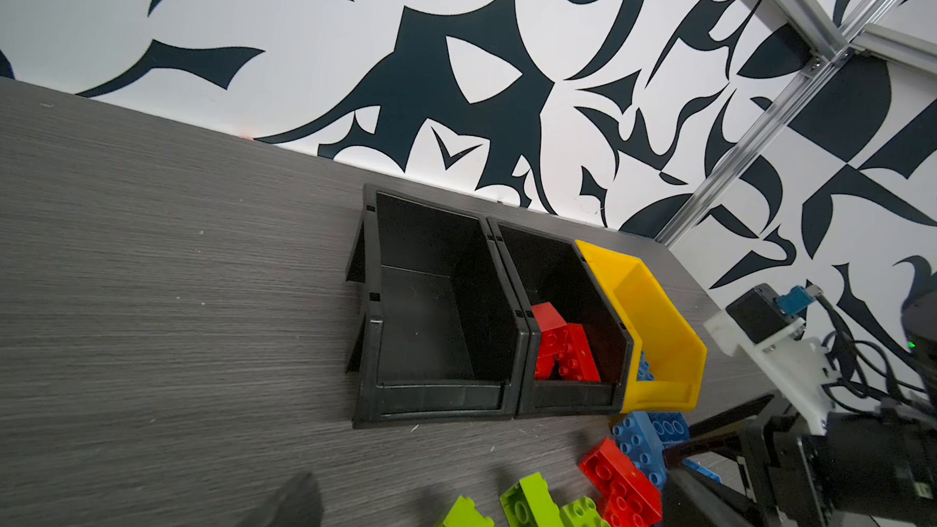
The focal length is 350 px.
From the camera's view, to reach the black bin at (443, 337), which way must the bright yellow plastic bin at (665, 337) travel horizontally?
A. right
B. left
B

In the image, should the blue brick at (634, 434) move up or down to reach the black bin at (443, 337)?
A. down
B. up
B

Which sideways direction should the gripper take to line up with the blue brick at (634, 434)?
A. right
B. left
A

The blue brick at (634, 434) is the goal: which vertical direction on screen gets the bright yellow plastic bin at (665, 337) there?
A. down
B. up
A

